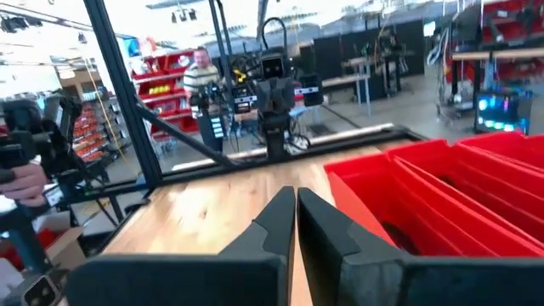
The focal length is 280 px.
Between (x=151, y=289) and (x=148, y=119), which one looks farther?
(x=148, y=119)

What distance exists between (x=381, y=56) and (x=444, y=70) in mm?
1073

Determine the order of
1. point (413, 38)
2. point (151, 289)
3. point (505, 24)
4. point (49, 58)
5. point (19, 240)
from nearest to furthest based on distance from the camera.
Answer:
point (151, 289)
point (19, 240)
point (505, 24)
point (49, 58)
point (413, 38)

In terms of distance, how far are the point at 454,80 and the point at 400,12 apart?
1.55 m

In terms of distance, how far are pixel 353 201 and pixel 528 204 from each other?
0.639ft

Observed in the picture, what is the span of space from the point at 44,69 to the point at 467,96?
6.17m

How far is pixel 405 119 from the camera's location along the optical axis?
166.46 inches

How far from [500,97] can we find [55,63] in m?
5.98

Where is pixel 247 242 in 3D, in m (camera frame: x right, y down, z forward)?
(-0.005, 0.021, 0.063)

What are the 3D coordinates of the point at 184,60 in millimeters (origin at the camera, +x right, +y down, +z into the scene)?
(-1424, -1521, 4608)

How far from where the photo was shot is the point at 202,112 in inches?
93.14

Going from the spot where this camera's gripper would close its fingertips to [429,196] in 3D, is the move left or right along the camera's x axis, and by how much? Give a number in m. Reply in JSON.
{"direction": "right", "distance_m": 0.173}

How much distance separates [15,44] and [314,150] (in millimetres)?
4923

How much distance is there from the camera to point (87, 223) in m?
2.38

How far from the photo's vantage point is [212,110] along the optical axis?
239.9 centimetres

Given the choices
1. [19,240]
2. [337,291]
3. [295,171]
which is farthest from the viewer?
[19,240]

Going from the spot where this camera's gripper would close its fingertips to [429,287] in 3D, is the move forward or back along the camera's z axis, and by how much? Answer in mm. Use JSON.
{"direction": "back", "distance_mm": 74}

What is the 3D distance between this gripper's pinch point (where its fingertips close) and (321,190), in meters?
0.48

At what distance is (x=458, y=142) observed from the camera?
1.373ft

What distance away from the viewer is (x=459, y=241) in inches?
10.97

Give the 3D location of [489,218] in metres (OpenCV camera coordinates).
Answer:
(0.200, 0.061, 0.251)

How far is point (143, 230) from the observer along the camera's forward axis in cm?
56.1

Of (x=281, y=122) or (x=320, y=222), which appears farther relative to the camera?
(x=281, y=122)

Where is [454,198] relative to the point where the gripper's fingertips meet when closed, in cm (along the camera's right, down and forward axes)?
(18.7, 3.2, 18.6)

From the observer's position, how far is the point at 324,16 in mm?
4548

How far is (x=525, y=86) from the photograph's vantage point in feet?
10.10

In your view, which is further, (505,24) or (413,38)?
(413,38)
